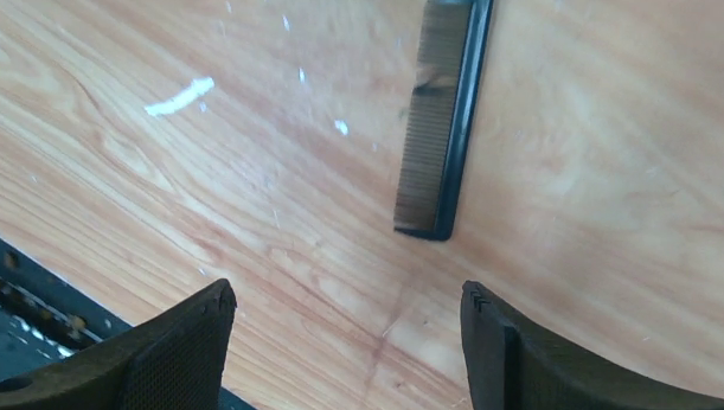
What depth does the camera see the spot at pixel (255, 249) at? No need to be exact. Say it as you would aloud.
twenty-three centimetres

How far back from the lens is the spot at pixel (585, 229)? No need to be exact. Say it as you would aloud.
twenty centimetres

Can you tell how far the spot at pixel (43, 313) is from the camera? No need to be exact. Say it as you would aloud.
twenty-seven centimetres

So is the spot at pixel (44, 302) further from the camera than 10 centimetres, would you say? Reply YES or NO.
YES

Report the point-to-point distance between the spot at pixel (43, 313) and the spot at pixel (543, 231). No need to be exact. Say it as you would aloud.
twenty-six centimetres

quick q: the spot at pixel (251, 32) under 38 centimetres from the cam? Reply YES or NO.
YES

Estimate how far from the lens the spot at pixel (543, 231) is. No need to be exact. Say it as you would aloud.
twenty-one centimetres

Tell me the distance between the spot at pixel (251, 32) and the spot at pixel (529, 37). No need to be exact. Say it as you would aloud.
eleven centimetres

